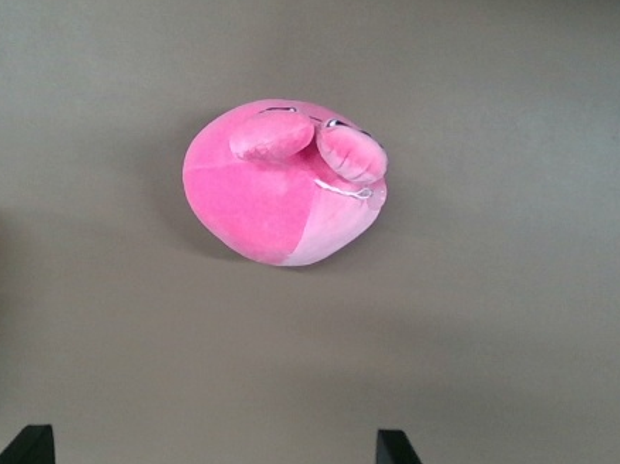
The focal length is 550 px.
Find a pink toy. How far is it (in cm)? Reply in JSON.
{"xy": [283, 174], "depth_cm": 42.9}
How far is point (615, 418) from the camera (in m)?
0.623
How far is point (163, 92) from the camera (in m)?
0.559
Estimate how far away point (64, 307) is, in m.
0.585
